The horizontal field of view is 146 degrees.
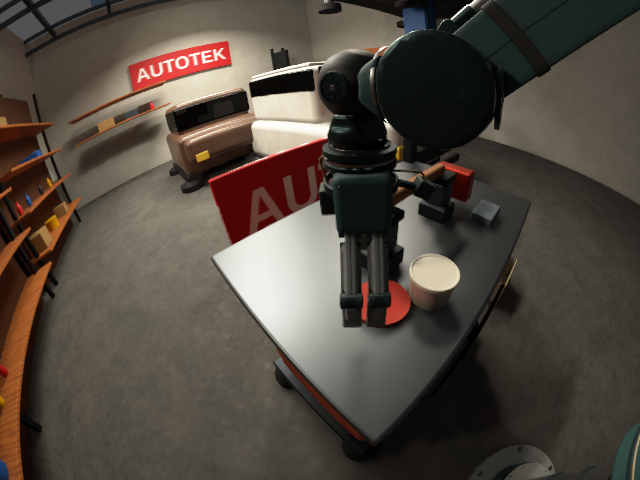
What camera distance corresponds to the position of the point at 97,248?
106.68 inches

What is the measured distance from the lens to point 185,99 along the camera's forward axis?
5.659 m

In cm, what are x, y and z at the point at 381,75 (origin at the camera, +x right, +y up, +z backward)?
(5.0, 13.4, -17.1)

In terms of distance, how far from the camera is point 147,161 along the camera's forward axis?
5.709m

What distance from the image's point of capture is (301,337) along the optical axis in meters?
0.492

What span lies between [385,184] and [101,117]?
772.6 centimetres

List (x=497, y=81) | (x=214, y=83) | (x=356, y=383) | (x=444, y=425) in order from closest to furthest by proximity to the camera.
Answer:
(x=497, y=81) → (x=356, y=383) → (x=444, y=425) → (x=214, y=83)

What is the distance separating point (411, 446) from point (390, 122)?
1333mm

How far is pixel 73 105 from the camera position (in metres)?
3.523

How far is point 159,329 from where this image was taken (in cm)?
157.5

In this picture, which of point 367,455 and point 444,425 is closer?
point 367,455

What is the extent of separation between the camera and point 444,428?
89.6 cm

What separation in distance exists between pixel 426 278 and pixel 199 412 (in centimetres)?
141.0

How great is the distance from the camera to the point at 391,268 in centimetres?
60.2

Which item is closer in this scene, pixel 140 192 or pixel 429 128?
pixel 429 128

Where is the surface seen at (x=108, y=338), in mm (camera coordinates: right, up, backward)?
(-1792, -835, -1481)

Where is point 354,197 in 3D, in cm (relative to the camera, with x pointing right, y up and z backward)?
(3.7, 4.6, -26.6)

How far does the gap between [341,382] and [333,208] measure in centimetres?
30.9

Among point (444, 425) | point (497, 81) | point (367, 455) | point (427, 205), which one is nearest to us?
point (497, 81)

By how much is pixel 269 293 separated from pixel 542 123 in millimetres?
6231

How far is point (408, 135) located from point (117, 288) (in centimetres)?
287.9

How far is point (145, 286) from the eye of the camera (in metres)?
1.980

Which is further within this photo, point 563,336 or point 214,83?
point 214,83
